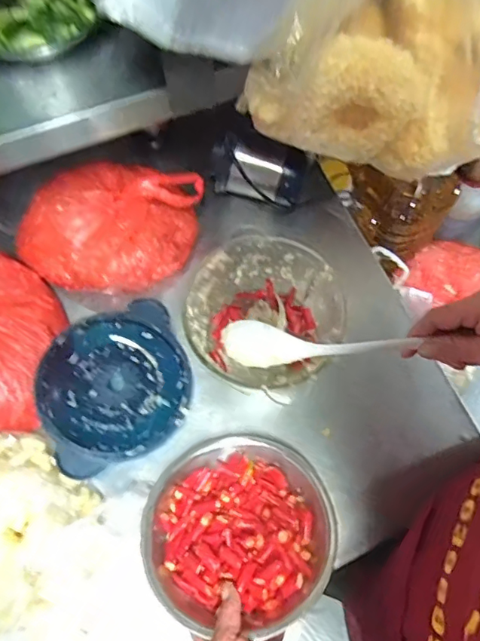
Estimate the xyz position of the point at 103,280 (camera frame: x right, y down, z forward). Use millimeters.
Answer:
(-162, -47, 613)

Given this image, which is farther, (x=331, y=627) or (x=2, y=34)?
(x=331, y=627)

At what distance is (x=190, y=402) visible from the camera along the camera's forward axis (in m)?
0.601

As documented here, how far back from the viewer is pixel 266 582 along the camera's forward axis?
486 millimetres

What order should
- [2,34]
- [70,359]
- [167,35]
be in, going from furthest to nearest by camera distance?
[70,359] > [2,34] > [167,35]

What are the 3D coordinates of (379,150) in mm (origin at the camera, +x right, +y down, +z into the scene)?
(142, -173, 511)

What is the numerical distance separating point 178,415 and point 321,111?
1.181 ft

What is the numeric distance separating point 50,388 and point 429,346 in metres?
0.407

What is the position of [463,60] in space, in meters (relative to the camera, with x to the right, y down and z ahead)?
(0.216, -0.251, 0.481)

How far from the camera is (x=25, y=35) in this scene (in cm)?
48.4

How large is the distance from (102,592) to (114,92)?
50.7 centimetres

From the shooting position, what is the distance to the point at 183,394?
23.74 inches

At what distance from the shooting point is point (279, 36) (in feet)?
1.338

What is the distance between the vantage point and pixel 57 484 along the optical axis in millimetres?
563

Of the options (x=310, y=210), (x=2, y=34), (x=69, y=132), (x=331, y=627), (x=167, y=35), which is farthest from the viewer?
(x=331, y=627)

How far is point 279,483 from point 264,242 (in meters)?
0.267

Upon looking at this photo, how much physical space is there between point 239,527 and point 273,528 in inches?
1.40

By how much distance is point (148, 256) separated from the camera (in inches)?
24.73

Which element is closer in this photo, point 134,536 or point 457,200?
point 134,536

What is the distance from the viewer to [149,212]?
0.626m

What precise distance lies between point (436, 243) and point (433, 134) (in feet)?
3.107

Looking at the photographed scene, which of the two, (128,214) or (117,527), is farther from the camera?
(128,214)

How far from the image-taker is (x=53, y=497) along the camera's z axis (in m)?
0.551
